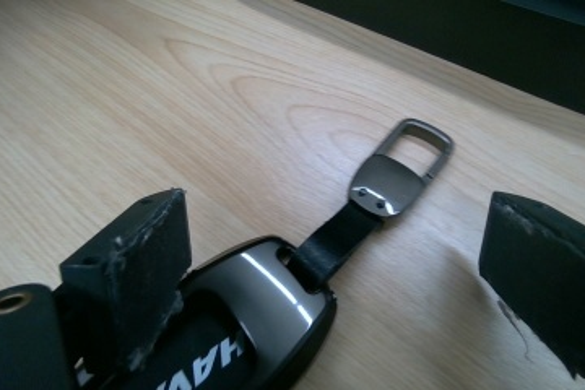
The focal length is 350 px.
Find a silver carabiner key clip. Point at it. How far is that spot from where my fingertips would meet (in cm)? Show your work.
Where the fingertips would meet: pixel (332, 215), depth ≈ 11.2 cm
Silver carabiner key clip: pixel (385, 189), depth ≈ 11.1 cm
Forward = object depth - fingertip depth = 11.1 - 11.2 = -0.1 cm
Right of the fingertips ≈ 1.7 cm
Down from the fingertips ≈ -0.8 cm
Straight-line distance = √(forward² + right² + down²) = √((-0.1)² + 1.7² + (-0.8)²) = 1.9 cm
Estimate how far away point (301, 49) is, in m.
0.153
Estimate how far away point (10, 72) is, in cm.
16.4
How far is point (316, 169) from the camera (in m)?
0.124
